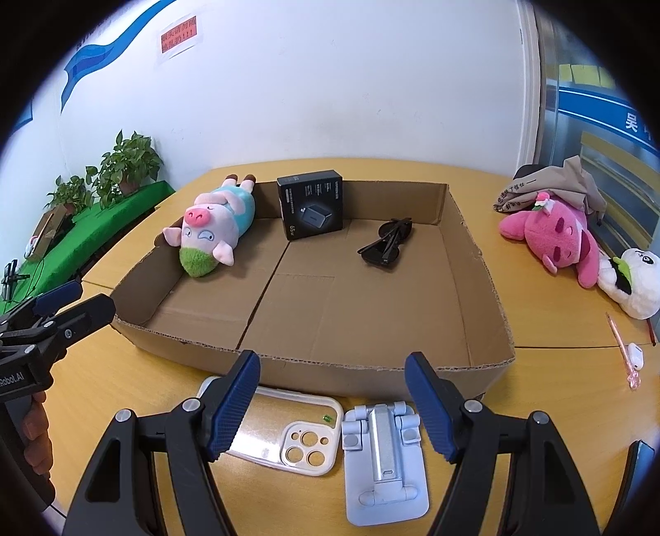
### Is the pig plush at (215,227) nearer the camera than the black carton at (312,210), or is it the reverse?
The pig plush

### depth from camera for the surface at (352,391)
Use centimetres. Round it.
About 19 centimetres

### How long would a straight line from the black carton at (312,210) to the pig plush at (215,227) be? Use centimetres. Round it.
About 15 centimetres

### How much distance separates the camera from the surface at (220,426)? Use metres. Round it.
About 0.07 metres

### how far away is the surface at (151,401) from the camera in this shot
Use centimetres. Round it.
About 21 centimetres

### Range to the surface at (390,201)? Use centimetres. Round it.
About 42 centimetres

